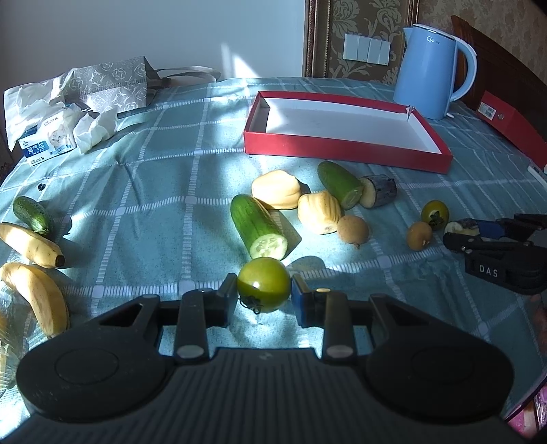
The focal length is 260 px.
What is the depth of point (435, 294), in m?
0.192
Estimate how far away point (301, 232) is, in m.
0.250
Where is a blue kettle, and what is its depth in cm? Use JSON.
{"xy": [426, 77], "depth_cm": 44.9}
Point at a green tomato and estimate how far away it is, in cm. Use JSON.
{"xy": [263, 279], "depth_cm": 13.7}
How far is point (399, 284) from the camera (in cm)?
20.3
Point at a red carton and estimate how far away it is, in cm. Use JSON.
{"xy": [333, 127], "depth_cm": 40.3}
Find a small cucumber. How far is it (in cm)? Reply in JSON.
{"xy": [263, 239], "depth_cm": 20.8}
